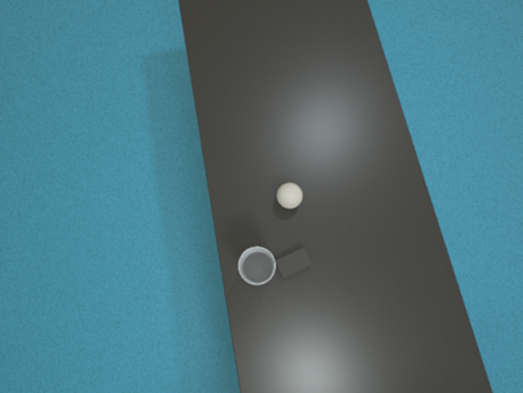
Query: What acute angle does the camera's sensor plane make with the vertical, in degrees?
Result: About 76 deg.
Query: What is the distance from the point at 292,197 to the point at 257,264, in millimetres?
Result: About 195 mm.
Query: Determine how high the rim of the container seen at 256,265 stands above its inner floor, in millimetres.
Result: About 137 mm.
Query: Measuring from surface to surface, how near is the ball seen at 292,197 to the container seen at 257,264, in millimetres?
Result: About 127 mm.
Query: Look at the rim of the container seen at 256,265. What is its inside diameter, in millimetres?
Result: About 78 mm.
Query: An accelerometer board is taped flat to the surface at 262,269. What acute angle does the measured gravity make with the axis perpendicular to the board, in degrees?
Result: About 0 deg.
